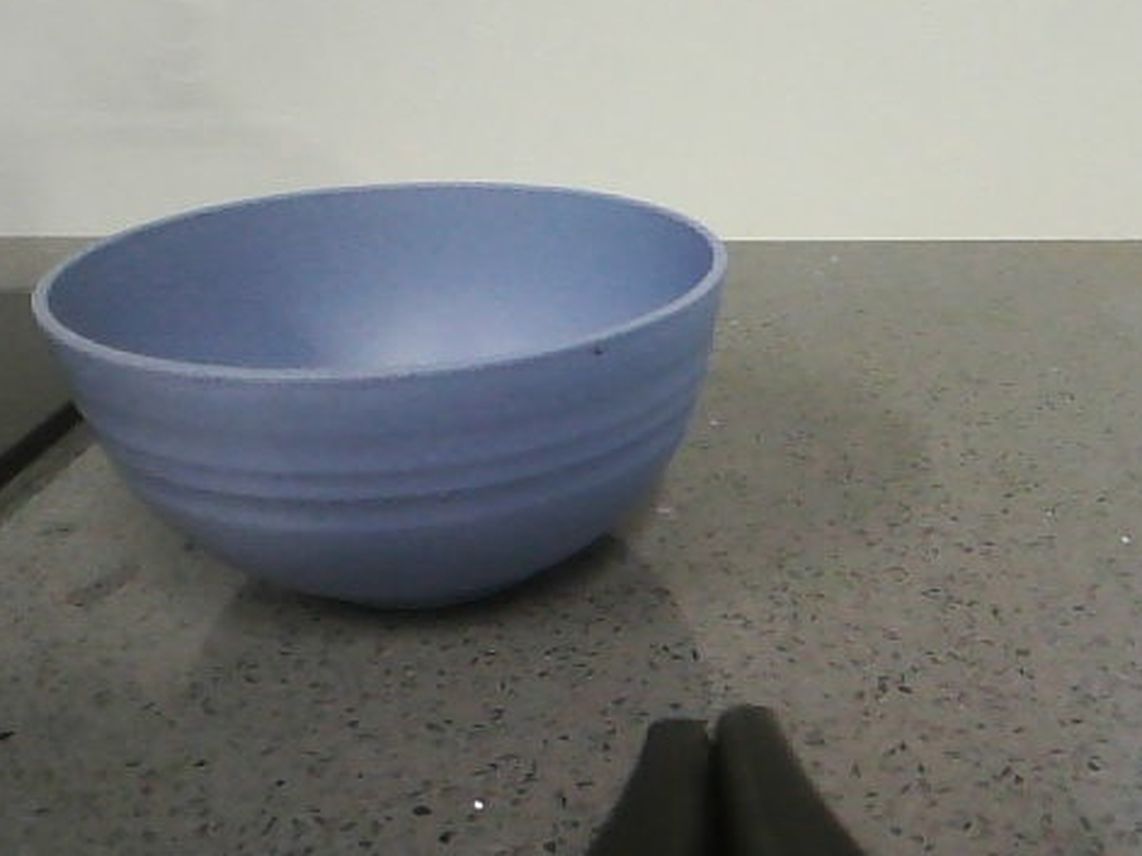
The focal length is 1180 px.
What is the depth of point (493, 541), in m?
0.238
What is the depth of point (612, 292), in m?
0.330
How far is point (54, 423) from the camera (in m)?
0.355
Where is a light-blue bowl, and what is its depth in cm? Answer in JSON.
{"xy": [398, 396], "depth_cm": 20.9}
